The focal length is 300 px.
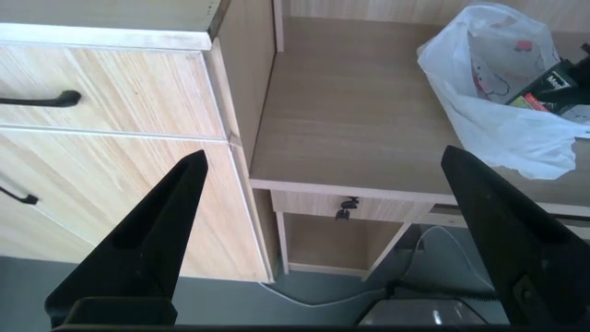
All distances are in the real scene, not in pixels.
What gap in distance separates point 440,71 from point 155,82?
47.4 centimetres

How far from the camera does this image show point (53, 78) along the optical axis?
31.4cm

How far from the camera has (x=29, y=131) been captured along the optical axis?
0.39 m

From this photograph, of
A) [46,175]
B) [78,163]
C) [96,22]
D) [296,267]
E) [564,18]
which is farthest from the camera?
[296,267]

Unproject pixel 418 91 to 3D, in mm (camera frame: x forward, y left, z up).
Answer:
(582, -238, 152)

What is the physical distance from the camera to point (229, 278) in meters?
0.96

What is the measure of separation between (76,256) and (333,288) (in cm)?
81.5

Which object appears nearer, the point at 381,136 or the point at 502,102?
the point at 381,136

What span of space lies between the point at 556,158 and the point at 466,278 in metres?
0.75

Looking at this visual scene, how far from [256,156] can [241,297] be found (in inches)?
27.28

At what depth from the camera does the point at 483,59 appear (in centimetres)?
60.1

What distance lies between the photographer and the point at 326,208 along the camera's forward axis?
0.54m

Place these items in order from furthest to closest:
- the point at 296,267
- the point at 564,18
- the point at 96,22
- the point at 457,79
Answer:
1. the point at 296,267
2. the point at 564,18
3. the point at 457,79
4. the point at 96,22

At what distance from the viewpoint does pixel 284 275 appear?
1.06 metres

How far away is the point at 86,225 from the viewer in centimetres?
66.6

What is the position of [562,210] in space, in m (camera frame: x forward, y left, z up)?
(0.462, -0.408, -0.058)

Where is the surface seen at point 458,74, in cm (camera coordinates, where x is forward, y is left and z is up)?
(56.3, -30.5, 18.0)

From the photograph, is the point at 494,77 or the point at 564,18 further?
the point at 564,18

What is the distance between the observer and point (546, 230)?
84mm

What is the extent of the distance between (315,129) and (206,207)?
232mm

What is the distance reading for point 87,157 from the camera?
17.06 inches

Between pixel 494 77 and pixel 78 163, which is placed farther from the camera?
pixel 494 77

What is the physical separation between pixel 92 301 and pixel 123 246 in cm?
1.9
